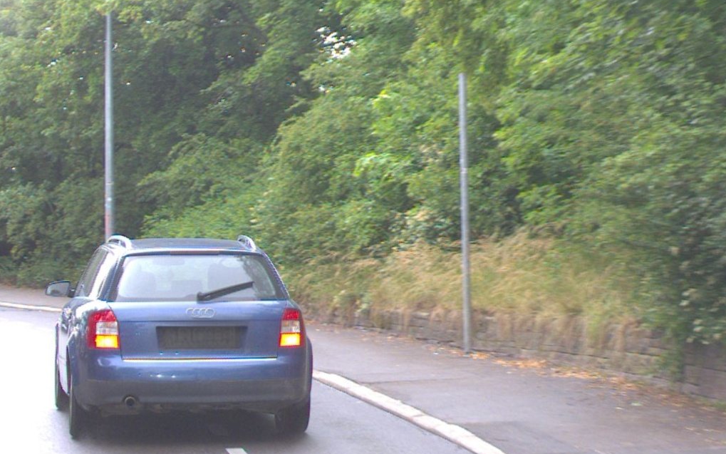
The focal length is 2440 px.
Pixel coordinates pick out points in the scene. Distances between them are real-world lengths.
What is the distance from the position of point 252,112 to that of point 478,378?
24350 millimetres

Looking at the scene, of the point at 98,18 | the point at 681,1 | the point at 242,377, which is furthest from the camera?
the point at 98,18

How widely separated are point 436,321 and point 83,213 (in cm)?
2681

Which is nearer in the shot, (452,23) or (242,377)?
(242,377)

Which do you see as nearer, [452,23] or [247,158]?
[452,23]

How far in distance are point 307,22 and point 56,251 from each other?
54.7 ft

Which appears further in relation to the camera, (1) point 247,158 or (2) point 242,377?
(1) point 247,158

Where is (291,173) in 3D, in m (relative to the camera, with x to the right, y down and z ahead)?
(-1.08, -0.80, 36.90)

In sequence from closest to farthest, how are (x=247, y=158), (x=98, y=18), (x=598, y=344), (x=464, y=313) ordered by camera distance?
1. (x=598, y=344)
2. (x=464, y=313)
3. (x=247, y=158)
4. (x=98, y=18)

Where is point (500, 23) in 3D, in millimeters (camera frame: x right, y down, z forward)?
(1685, -2485, 29968)

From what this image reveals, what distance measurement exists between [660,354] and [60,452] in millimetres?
6008

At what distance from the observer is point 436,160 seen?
32511mm

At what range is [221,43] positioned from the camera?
46.8 metres

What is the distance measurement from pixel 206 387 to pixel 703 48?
14.1 ft

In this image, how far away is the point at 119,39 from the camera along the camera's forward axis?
4744 cm

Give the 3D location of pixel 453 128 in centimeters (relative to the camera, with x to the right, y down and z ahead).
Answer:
(116, -126, 3129)

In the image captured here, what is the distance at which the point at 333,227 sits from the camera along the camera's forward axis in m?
33.5

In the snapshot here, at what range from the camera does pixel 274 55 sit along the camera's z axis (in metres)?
49.5

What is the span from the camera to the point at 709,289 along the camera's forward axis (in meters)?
18.6

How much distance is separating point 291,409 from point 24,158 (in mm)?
42066

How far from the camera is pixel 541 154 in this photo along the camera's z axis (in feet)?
84.4

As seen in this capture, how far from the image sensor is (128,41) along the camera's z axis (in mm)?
46861

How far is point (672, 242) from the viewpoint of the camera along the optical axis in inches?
825
